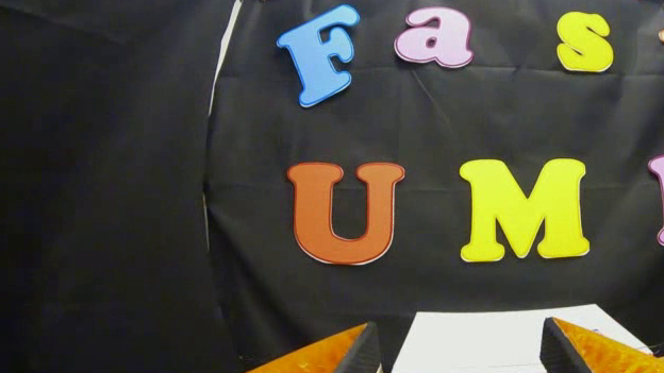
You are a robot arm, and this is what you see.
How far would I have to move to get from the surface at column 613, row 83 to the surface at column 245, row 111 in a straight line? My estimate is 1.052 m.
Distance, the surface at column 451, row 122 to the surface at column 520, row 177? Somewhere around 0.241 m.
How far is the surface at column 642, row 203 to the surface at column 276, row 134? Best guess: 1.002 m.
the depth at the surface at column 287, row 240? The surface at column 287, row 240 sits about 0.869 m away.
Tell me if the surface at column 642, row 203 is farther away than the surface at column 245, row 111. (Y/N) N
From this vantage point, how far off is the surface at column 613, row 83? 0.660 m, roughly.
Depth reading at the surface at column 276, row 134? Around 0.912 m.
